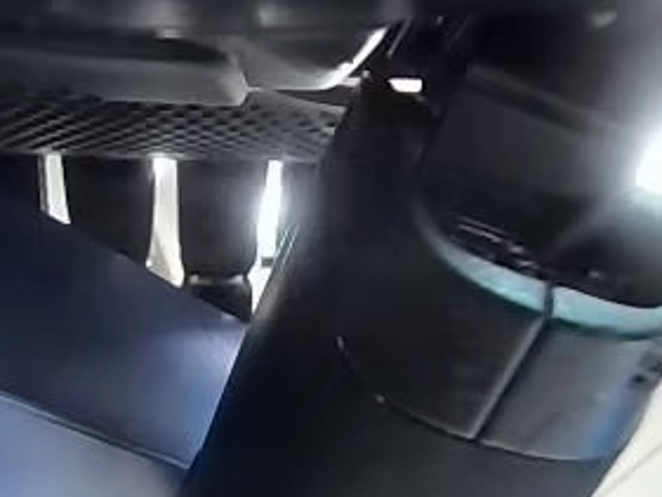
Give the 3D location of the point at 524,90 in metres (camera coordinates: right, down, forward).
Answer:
(0.014, -0.011, 0.057)

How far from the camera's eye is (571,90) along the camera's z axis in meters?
0.058

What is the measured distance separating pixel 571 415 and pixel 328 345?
18 mm

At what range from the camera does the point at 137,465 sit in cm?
8.9

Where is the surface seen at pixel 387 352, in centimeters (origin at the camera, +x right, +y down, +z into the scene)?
(0.4, 0.7, 4.9)

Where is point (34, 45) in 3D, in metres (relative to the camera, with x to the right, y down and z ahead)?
(-0.023, -0.016, 0.056)

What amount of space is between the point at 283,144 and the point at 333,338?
49 millimetres

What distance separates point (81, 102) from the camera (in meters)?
0.082

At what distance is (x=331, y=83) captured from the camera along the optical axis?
7.3 cm

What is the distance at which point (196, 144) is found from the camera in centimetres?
9.1

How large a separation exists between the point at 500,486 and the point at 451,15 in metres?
0.035

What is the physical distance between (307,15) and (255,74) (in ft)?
0.044

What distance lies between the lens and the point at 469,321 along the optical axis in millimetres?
49

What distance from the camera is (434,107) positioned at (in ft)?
0.191

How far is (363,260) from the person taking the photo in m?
0.052

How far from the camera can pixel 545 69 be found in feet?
0.193
